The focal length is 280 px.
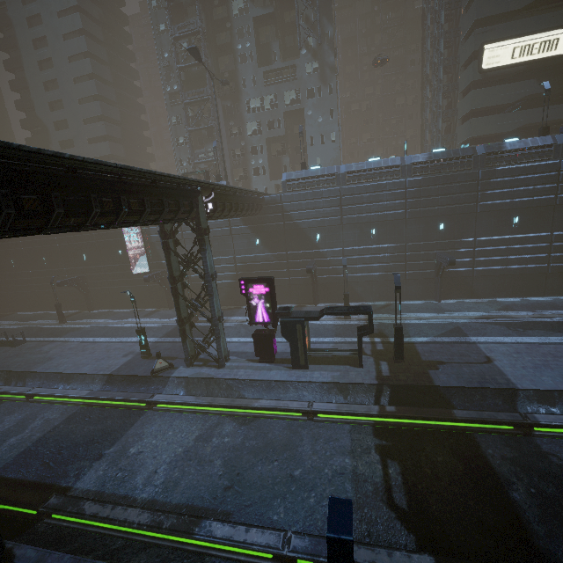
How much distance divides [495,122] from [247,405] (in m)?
41.0

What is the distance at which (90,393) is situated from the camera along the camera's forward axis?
18.8 m

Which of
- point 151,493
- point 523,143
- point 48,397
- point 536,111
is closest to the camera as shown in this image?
point 151,493

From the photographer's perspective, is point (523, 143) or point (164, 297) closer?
point (523, 143)

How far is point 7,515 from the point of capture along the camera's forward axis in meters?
11.6

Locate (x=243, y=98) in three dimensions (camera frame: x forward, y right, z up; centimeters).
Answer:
(4072, -554, 2640)

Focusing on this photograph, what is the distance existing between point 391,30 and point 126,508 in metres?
77.8

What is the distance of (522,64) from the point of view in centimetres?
3098

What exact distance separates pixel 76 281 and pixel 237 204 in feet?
87.3

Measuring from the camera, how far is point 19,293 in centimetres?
4006

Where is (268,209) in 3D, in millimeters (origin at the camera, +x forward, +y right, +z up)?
(29578, -1340, 7533)

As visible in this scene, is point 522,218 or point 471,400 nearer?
point 471,400

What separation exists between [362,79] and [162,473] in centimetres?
7223

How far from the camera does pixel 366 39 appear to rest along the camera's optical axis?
2213 inches

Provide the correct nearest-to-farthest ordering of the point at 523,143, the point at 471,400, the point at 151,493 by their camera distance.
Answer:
the point at 151,493 < the point at 471,400 < the point at 523,143

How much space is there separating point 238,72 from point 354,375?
43383 millimetres

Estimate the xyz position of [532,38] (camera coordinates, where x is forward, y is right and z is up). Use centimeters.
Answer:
(2991, 2668, 2584)

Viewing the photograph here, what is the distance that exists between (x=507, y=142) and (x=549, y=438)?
23907mm

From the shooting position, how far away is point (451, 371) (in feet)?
54.0

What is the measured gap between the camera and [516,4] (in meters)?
30.1

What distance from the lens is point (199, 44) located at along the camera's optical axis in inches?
1533

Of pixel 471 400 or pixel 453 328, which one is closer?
pixel 471 400

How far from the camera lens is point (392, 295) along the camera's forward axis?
1150 inches
